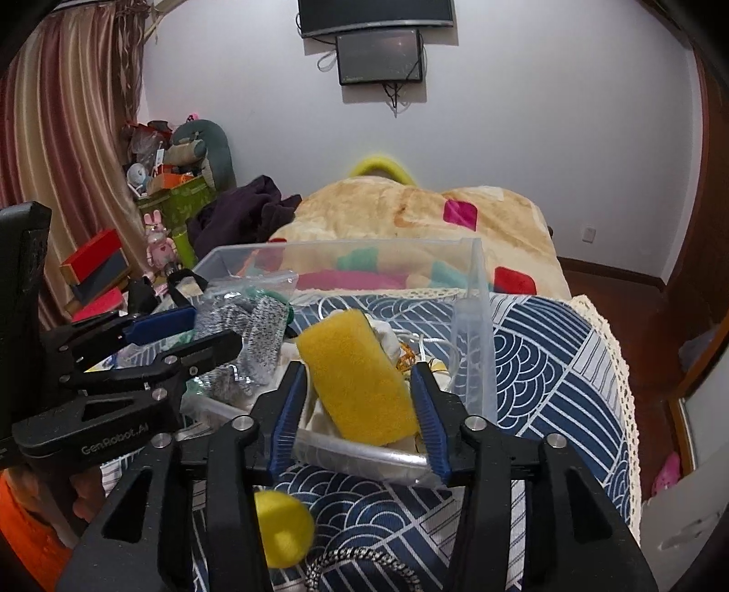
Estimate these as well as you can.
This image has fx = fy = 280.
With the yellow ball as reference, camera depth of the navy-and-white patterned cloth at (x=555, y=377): farther.
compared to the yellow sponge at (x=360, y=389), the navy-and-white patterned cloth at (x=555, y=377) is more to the right in this shot.
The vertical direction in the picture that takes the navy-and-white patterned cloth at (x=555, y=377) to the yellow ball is down.
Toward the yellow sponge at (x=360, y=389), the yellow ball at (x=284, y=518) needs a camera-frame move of 37 mm to the right, 68 mm up and 14 mm forward.
